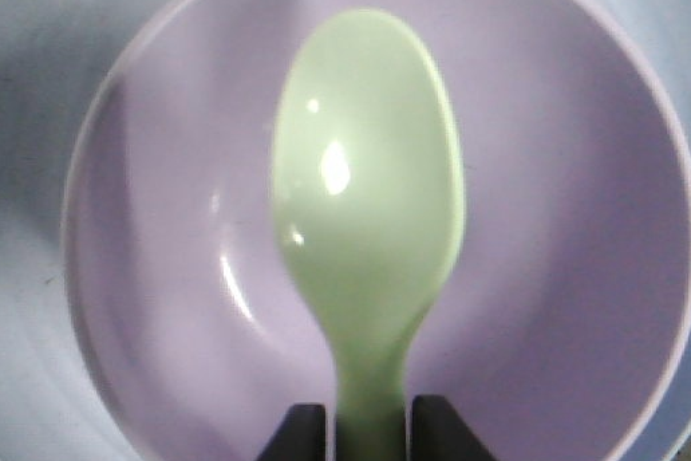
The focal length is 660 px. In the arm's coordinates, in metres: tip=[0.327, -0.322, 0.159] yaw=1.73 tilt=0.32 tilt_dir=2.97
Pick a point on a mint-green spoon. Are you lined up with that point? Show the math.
Mint-green spoon: at (367, 212)
Going straight down, the gripper lands at: (368, 440)
Offset right in the picture ~ -0.001 m
Offset up in the picture ~ 0.041 m
Picture right, in the arm's axes = (cos(yaw), sin(yaw)) = (cos(1.73), sin(1.73)) = (-0.159, 0.987)
Picture up, in the arm's axes = (-sin(yaw), cos(yaw)) = (-0.987, -0.159)
Move = offset right * picture right + offset up * picture up = -0.001 * (-0.159, 0.987) + 0.041 * (-0.987, -0.159) = (-0.040, -0.008) m
Target = tip + move = (0.327, -0.322) + (-0.040, -0.008) = (0.287, -0.330) m
Distance to move = sqrt((-0.040)**2 + (-0.008)**2) = 0.041 m
Lined up (within 0.02 m)? 0.041 >= 0.02, so no
